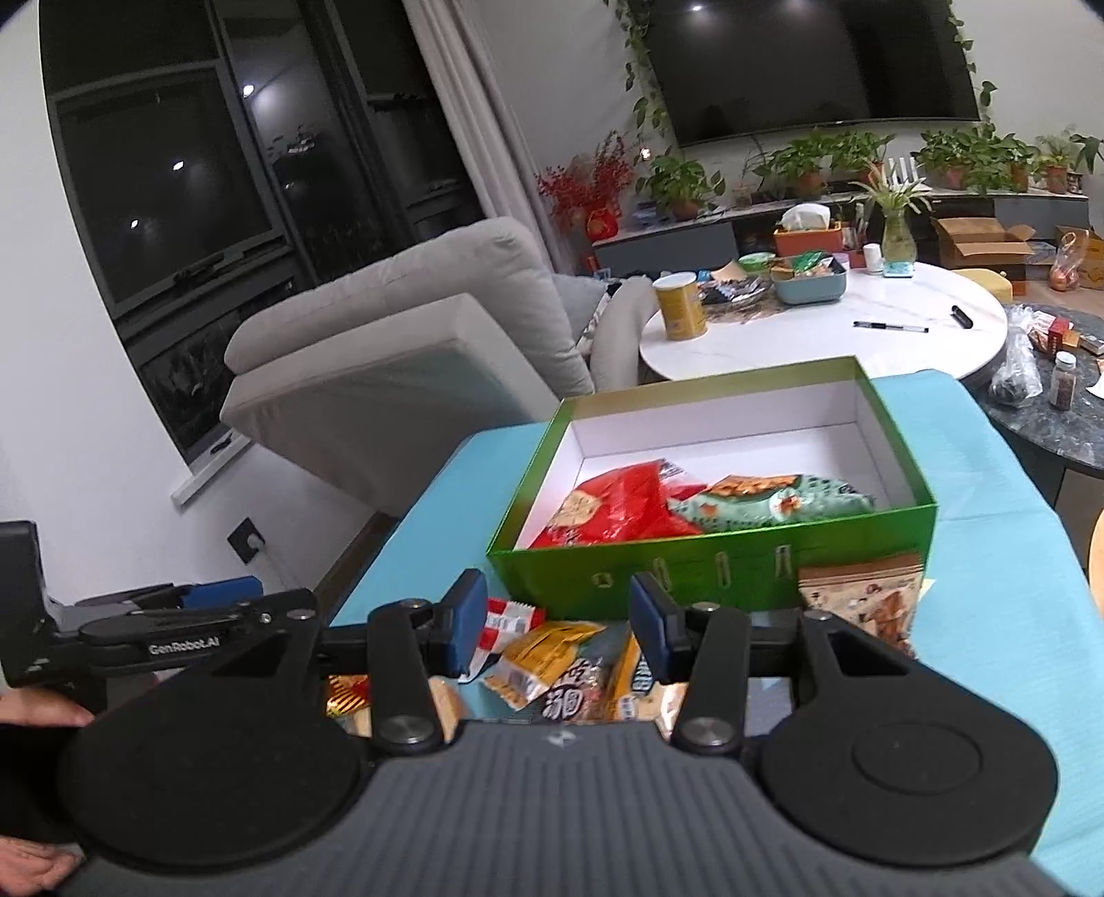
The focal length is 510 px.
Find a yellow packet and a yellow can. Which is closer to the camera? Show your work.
Yellow packet: at (546, 656), depth ≈ 27.9 cm
Yellow can: at (680, 304), depth ≈ 91.1 cm
Depths: 27.9 < 91.1
Answer: yellow packet
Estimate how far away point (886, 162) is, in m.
1.702
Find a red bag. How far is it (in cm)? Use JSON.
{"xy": [608, 511], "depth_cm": 33.8}
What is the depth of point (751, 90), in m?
1.766
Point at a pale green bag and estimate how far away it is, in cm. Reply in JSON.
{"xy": [773, 504], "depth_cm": 28.4}
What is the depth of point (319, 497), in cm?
129.3
